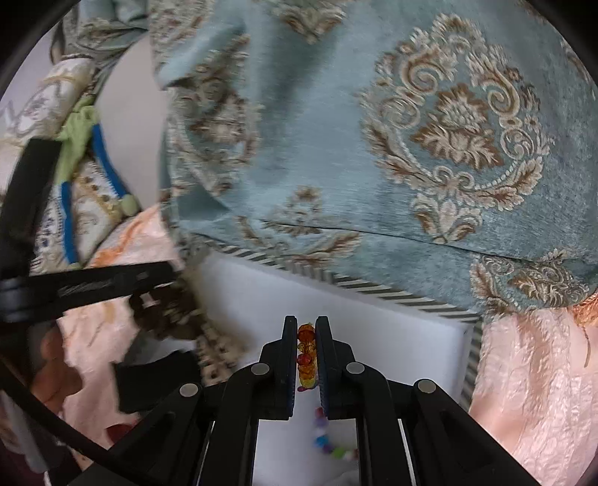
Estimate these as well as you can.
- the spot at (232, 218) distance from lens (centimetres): 34
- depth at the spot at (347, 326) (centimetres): 22
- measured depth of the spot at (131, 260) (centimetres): 37
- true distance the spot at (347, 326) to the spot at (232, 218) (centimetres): 24
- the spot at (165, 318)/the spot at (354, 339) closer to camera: spot at (165, 318)
